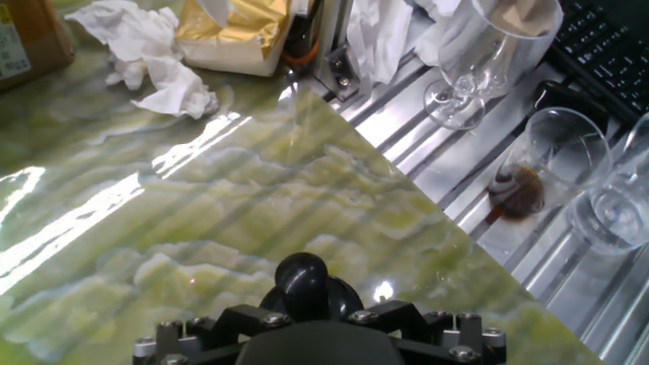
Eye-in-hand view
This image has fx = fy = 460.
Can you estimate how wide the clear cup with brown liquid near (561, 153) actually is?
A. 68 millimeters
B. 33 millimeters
A
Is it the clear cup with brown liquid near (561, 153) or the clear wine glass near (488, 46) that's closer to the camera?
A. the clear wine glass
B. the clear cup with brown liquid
A
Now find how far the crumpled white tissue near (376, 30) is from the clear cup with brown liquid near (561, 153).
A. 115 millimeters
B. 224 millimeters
B
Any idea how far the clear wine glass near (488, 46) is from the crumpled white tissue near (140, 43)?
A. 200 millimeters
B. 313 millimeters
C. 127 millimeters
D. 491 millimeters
B
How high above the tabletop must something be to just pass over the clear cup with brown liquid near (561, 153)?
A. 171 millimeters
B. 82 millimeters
B
